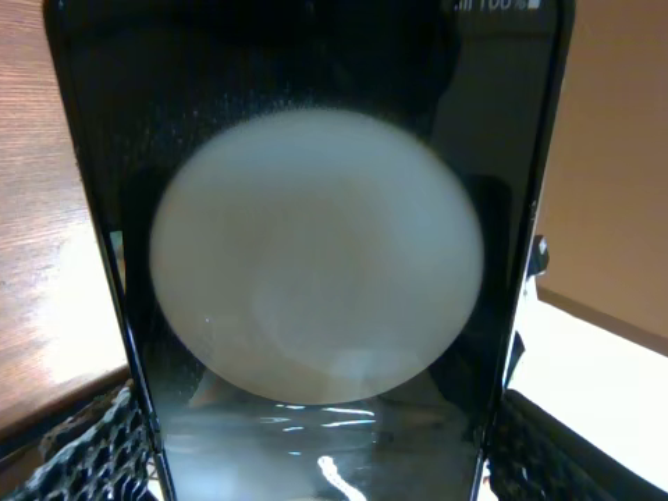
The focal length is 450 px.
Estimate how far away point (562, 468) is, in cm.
6.9
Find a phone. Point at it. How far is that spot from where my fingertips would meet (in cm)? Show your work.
Where the fingertips would meet: pixel (323, 411), depth ≈ 9.5 cm
Phone: pixel (177, 68), depth ≈ 6.7 cm
Ahead = object depth − fingertip depth = 6.7 − 9.5 = -2.8 cm
Right of the fingertips ≈ -2.1 cm
Down from the fingertips ≈ -6.1 cm
Distance = √(ahead² + right² + down²) = √((-2.8)² + (-2.1)² + (-6.1)²) = 7.0 cm
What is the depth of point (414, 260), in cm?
7.9
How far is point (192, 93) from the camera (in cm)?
6.8
